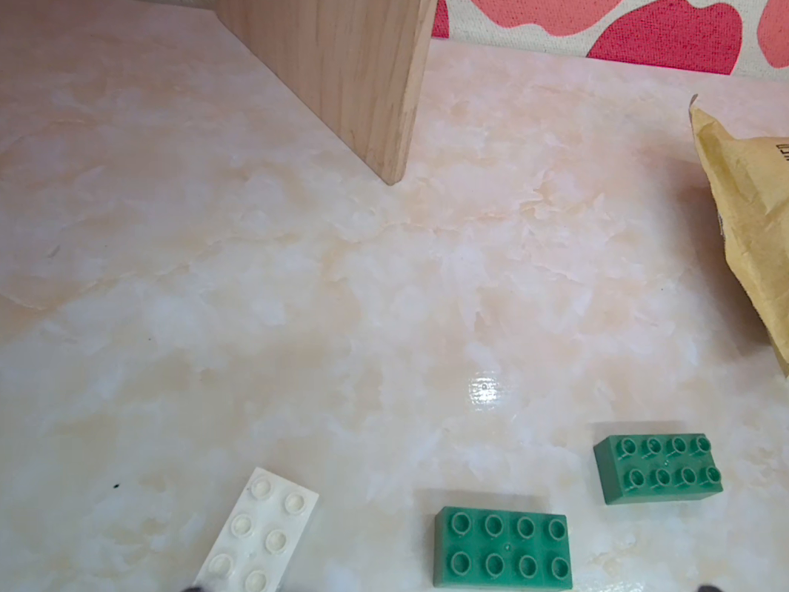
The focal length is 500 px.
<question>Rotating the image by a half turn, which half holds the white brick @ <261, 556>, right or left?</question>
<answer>right</answer>
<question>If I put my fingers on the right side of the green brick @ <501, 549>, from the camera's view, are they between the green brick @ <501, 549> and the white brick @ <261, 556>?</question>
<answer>no</answer>
